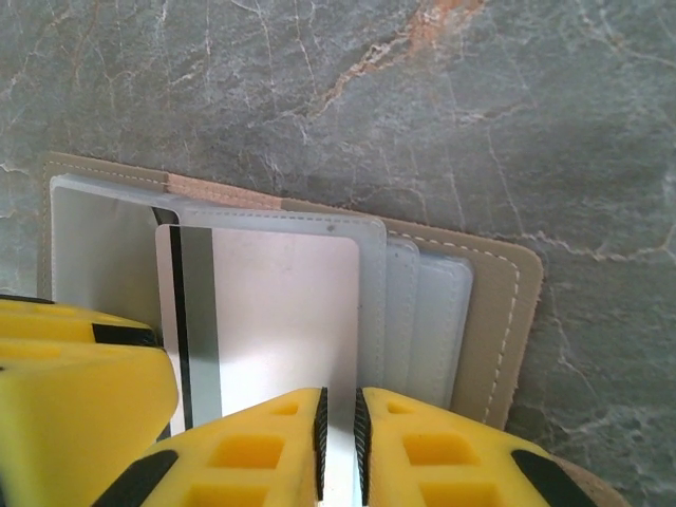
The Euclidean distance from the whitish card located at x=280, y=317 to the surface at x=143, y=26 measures four inches.
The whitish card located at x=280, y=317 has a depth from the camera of four inches.
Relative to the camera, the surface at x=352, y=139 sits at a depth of four inches.
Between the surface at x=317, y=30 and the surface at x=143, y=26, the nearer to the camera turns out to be the surface at x=317, y=30.
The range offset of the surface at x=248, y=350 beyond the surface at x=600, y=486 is one inch.
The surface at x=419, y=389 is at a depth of four inches.
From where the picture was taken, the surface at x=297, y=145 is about four inches away.
